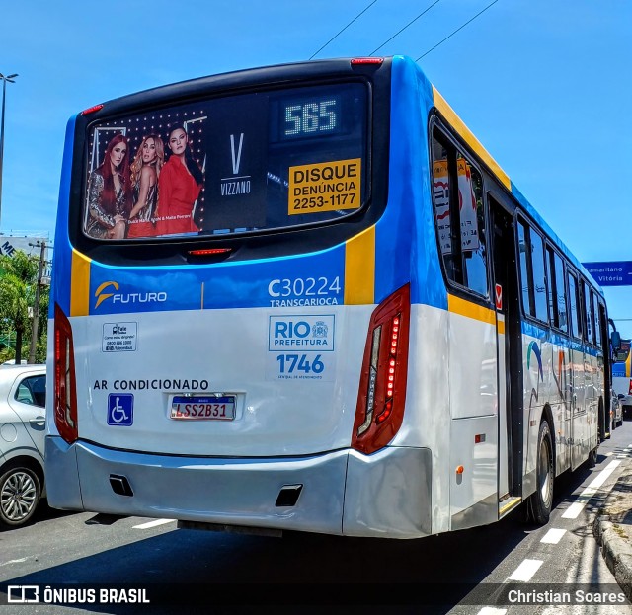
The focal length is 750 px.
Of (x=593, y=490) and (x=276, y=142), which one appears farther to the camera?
(x=593, y=490)

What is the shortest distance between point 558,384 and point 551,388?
0.51m

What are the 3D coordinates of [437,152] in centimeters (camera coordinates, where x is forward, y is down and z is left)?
(501, -104, -82)

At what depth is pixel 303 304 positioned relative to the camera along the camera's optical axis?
4504 mm

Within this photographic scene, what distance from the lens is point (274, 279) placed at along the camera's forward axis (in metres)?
4.61

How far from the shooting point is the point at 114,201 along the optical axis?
536cm

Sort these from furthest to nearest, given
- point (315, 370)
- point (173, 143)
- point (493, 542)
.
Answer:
point (493, 542) > point (173, 143) > point (315, 370)

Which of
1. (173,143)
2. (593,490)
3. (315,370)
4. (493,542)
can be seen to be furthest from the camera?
(593,490)

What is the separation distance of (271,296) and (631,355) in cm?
3420

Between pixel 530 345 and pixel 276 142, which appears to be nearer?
pixel 276 142

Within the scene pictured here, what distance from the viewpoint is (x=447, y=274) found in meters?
4.88

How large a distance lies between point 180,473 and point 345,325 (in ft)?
4.60

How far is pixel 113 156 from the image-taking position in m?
5.46

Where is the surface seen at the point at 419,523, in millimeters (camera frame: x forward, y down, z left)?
(4238, 1230, -587)

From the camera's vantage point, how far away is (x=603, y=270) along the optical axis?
39.3 meters

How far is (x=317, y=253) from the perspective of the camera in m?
4.54

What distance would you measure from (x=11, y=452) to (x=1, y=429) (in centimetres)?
25

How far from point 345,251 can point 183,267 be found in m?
1.15

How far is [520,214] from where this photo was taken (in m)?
7.42

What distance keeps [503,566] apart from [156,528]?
11.3 feet

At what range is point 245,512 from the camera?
4.45 meters

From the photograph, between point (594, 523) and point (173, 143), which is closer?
point (173, 143)

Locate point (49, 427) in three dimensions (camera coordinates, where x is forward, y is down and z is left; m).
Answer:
(5.25, 0.85, 1.88)
